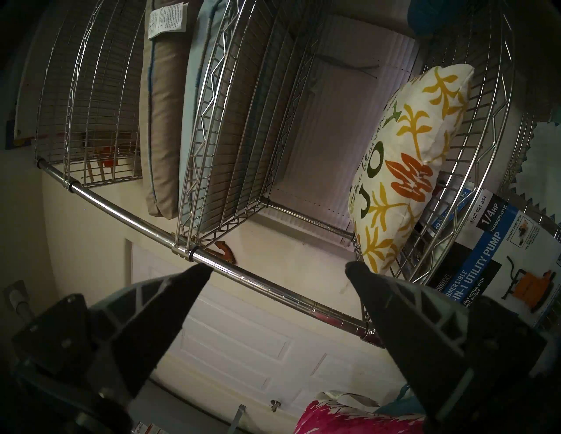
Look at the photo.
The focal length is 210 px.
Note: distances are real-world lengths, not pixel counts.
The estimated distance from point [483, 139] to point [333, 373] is 1283 millimeters.
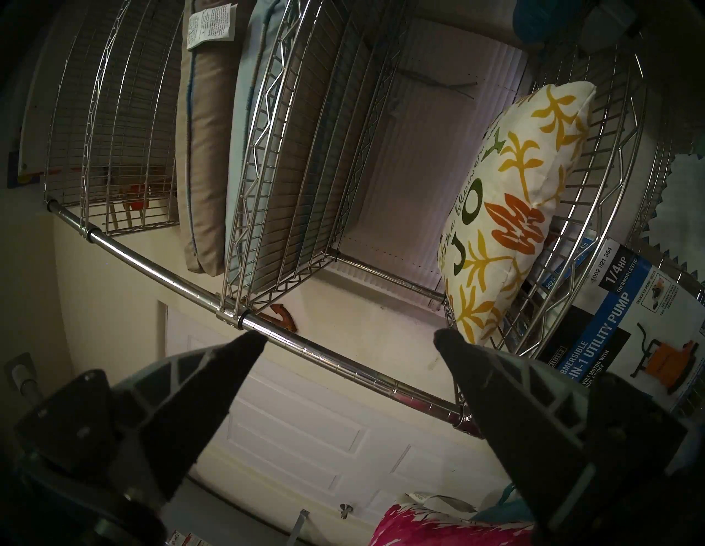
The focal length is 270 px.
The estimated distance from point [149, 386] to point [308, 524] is 1946 millimeters.
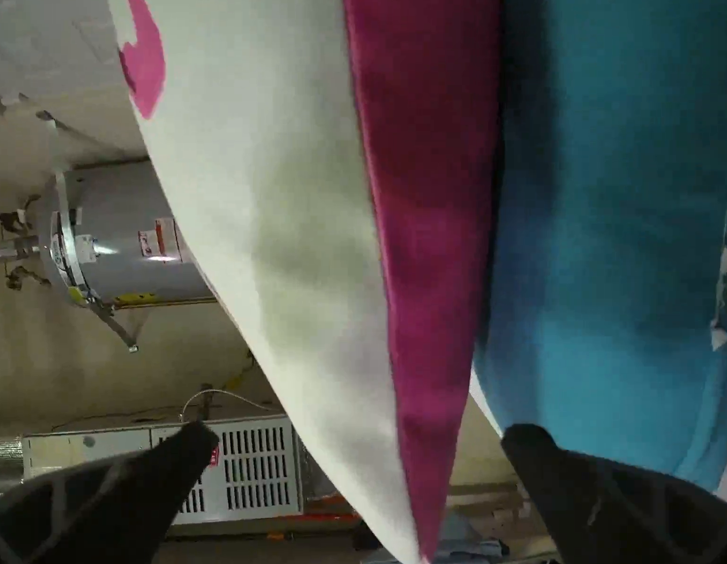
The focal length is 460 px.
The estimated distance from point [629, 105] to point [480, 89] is 47 millimeters.
